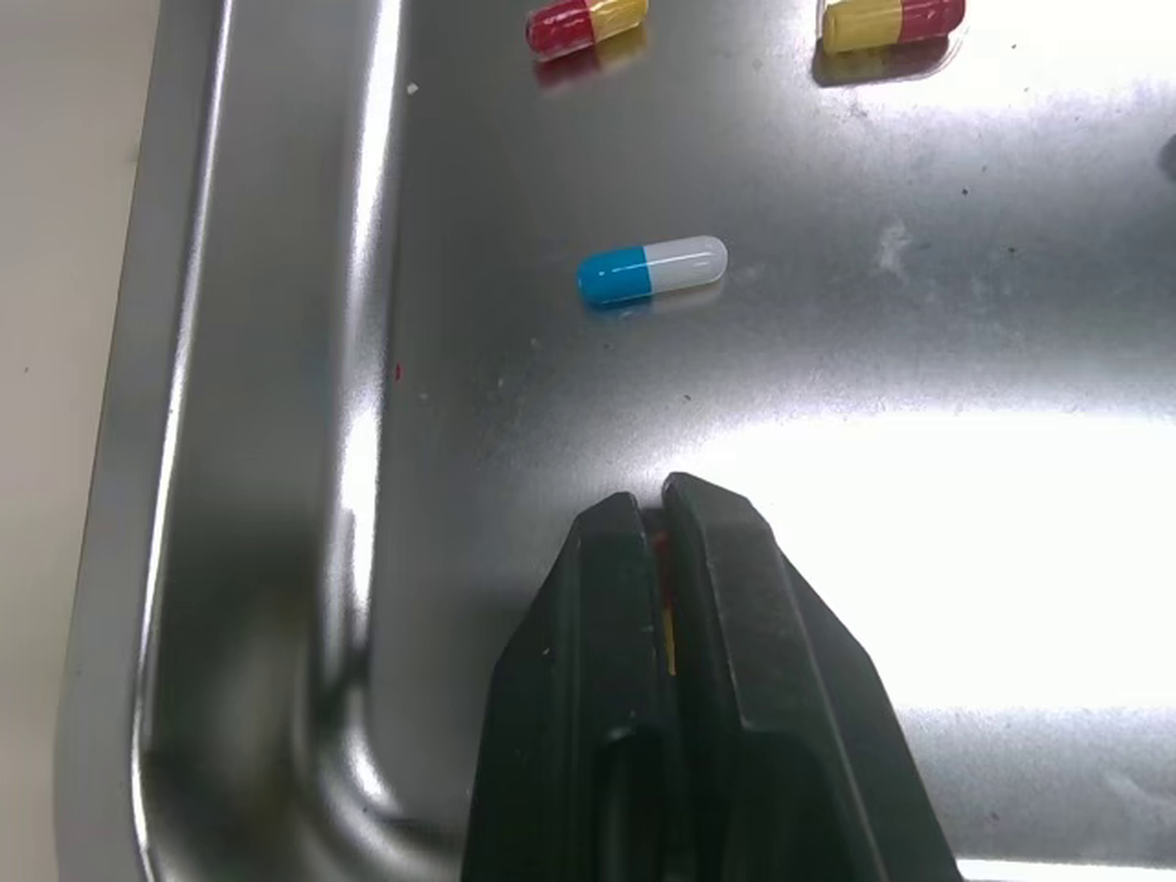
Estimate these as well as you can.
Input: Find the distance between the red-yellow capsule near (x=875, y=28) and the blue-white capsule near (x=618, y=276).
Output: About 5.7 cm, straight-line.
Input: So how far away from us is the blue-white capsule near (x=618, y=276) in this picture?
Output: Approximately 10.6 cm.
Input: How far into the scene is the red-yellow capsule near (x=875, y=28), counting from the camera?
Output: Roughly 11.1 cm from the viewpoint.
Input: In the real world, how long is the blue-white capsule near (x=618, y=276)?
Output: Somewhere around 2.2 cm.
